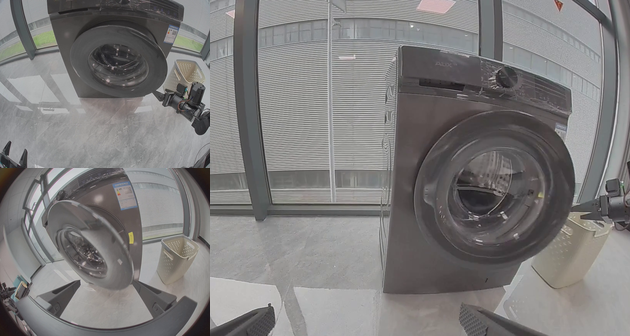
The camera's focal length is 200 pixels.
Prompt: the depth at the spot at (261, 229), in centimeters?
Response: 91.3

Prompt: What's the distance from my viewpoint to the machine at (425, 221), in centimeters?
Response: 57.1

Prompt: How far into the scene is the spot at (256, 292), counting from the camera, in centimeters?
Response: 50.8

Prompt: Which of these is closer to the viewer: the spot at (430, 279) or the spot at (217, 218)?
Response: spot at (430, 279)

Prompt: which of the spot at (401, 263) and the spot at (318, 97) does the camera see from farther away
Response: spot at (318, 97)

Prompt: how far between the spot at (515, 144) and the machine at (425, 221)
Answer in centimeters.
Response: 36.1

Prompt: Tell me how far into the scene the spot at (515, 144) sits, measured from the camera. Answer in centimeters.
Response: 61.9

